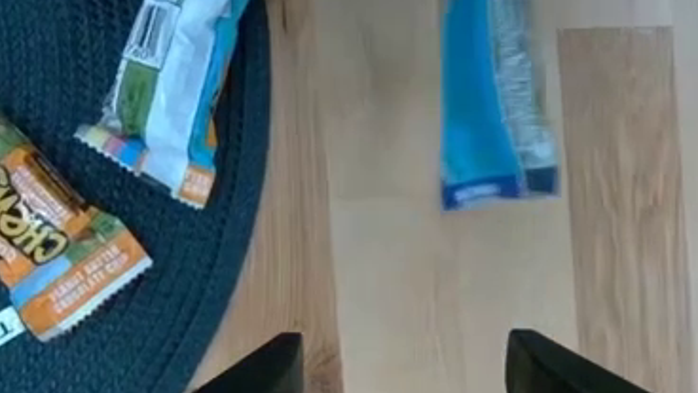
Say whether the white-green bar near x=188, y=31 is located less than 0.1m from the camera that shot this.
No
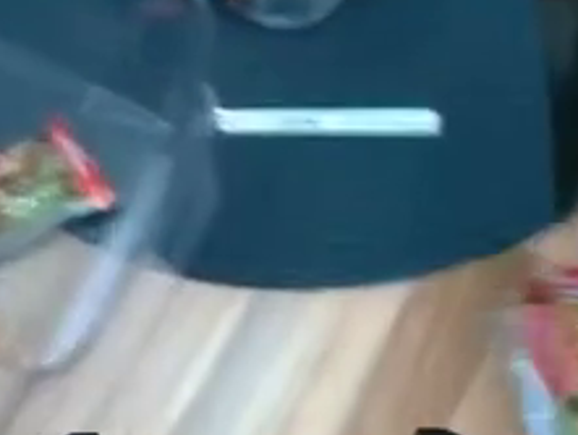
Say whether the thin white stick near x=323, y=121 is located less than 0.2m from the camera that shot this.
No
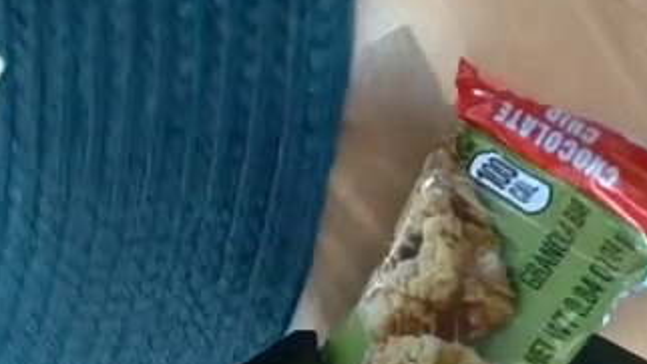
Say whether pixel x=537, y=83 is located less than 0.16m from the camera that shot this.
Yes
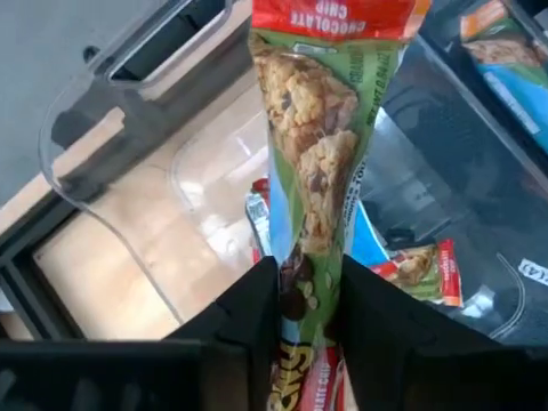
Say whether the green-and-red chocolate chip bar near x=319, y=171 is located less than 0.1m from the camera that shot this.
Yes
